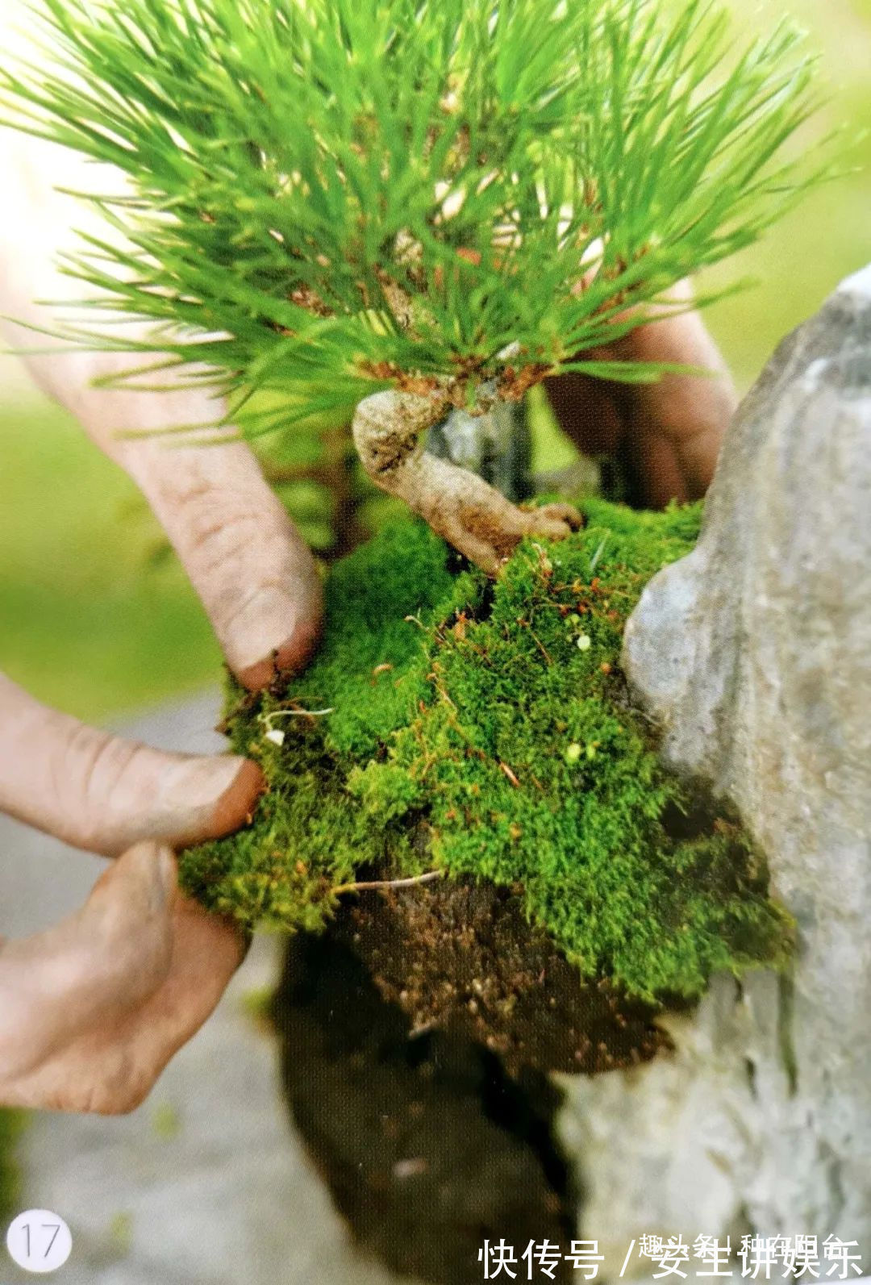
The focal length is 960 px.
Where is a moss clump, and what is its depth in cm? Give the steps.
Location: (496, 758)
Endpoints: (234, 697), (784, 912)
Size in the image = √((784 - 234)² + (912 - 697)²) = 591 px
True size ≈ 9.3 cm
Depth = focal length × true size / size in the image = 960 × 9.3 / 591 = 15.1 cm
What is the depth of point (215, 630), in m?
0.165
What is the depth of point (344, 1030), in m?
0.162
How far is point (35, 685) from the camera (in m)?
0.162
